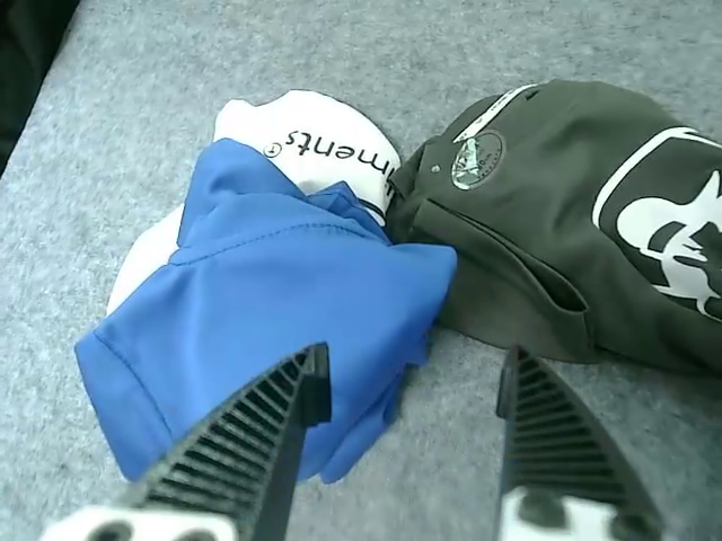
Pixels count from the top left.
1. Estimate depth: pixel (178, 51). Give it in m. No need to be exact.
0.40
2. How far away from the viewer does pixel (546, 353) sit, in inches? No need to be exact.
10
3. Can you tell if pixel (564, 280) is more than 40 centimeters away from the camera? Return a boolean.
False
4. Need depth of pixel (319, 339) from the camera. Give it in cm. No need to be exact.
19
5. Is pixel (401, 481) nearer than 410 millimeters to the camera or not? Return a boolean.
True
